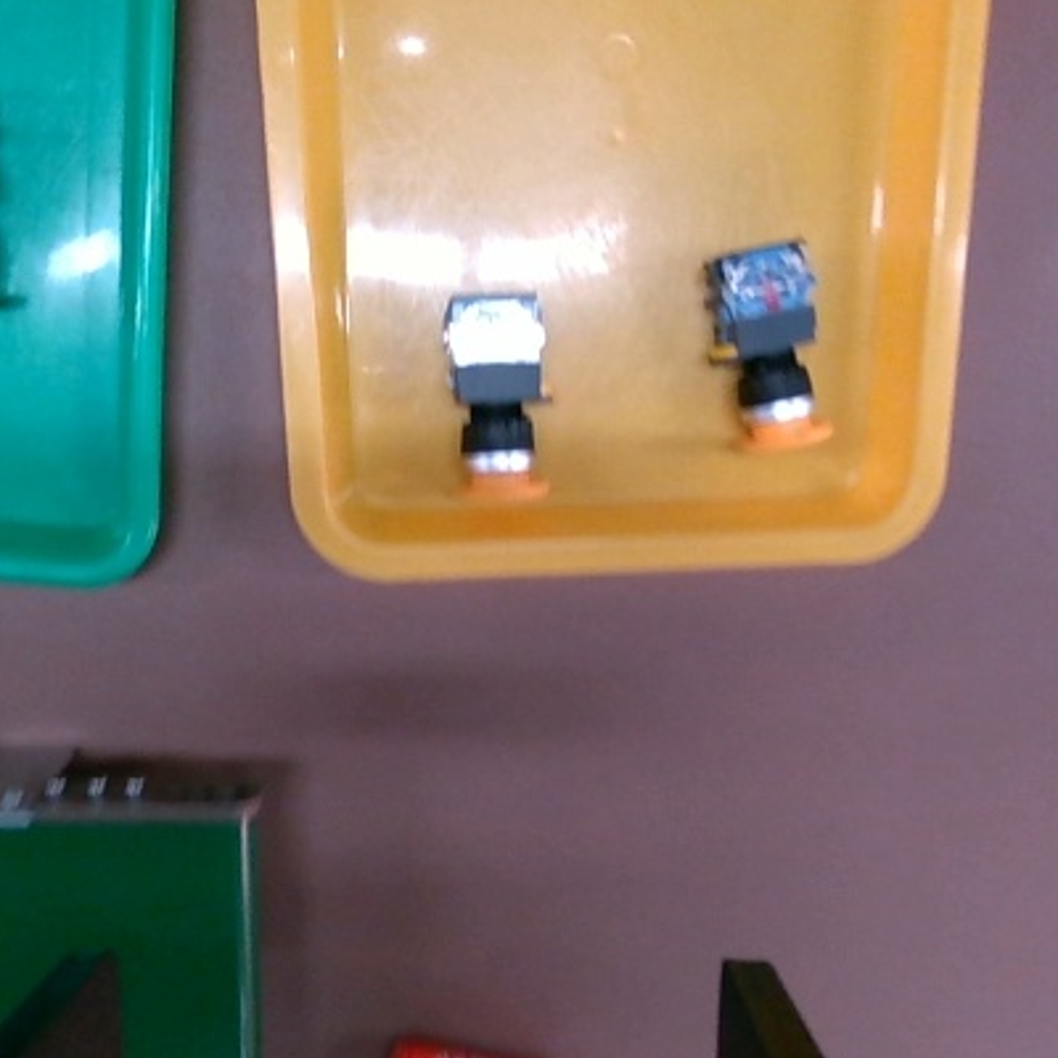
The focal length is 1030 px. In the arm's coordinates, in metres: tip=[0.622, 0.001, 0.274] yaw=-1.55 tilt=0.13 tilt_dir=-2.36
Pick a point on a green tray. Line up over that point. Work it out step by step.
Green tray: pixel (3, 450)
Where the gripper would land: (402, 614)
Error right in the image ≈ -0.157 m
Error up in the image ≈ 0.072 m
Image right, in the arm's axes = (cos(yaw), sin(yaw)) = (cos(-1.55), sin(-1.55)) = (0.021, -1.000)
Image up, in the arm's axes = (-sin(yaw), cos(yaw)) = (1.000, 0.021)
Move = error right × image right + error up × image up = -0.157 × (0.021, -1.000) + 0.072 × (1.000, 0.021) = (0.069, 0.159) m
Goal = tip + move = (0.622, 0.001) + (0.069, 0.159) = (0.691, 0.160) m
Length of the move = √(0.069² + 0.159²) = 0.173 m
Already lined up (within 0.02 m)? 0.173 ≥ 0.02, so no
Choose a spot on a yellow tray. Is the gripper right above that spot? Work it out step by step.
Yellow tray: pixel (569, 138)
Where the gripper would land: (402, 614)
Error right in the image ≈ 0.070 m
Error up in the image ≈ 0.190 m
Image right, in the arm's axes = (cos(yaw), sin(yaw)) = (cos(-1.55), sin(-1.55)) = (0.021, -1.000)
Image up, in the arm's axes = (-sin(yaw), cos(yaw)) = (1.000, 0.021)
Move = error right × image right + error up × image up = 0.070 × (0.021, -1.000) + 0.190 × (1.000, 0.021) = (0.191, -0.066) m
Goal = tip + move = (0.622, 0.001) + (0.191, -0.066) = (0.813, -0.065) m
Length of the move = √(0.191² + (-0.066)²) = 0.202 m
Lined up (within 0.02 m)? 0.202 ≥ 0.02, so no
